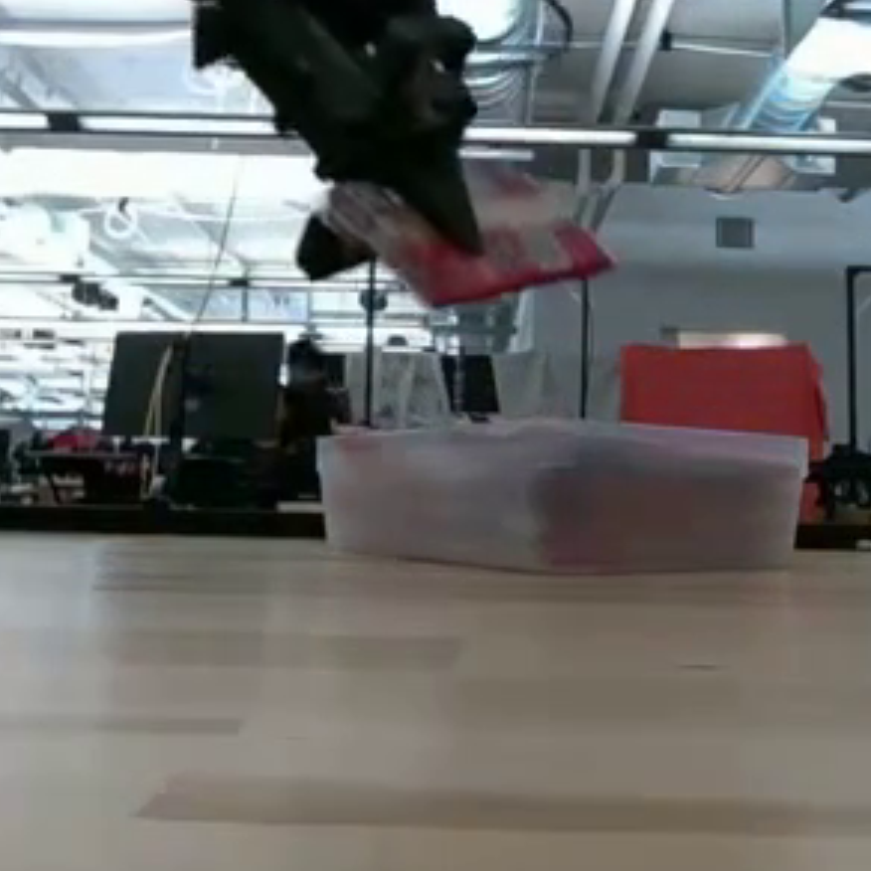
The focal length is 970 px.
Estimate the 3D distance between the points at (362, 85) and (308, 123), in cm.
3.9
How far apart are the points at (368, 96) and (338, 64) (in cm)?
2.8
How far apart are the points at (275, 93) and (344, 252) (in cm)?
10.8
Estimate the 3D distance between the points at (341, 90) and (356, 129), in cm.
2.4
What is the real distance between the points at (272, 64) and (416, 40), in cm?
11.7
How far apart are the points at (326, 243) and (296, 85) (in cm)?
9.4
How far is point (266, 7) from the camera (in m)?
0.564
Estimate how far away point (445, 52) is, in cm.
54.5
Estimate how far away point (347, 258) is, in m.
0.631
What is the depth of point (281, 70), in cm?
56.0
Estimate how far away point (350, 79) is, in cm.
55.4
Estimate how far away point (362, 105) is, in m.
0.549
